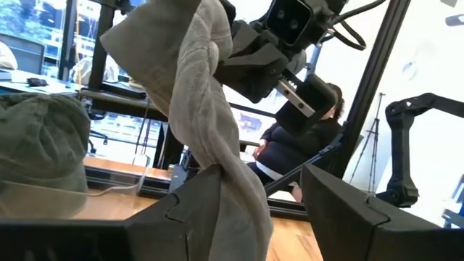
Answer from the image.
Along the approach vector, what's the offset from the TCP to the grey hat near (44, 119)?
approx. 25.8 centimetres
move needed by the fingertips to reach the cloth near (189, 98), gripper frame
3.1 centimetres to the left / 3.3 centimetres up / 1.4 centimetres forward
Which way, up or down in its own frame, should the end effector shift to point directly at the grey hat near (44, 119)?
down
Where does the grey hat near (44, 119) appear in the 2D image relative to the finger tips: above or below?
above
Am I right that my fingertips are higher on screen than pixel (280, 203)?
yes
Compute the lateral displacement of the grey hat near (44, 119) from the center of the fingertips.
31.5 centimetres to the left
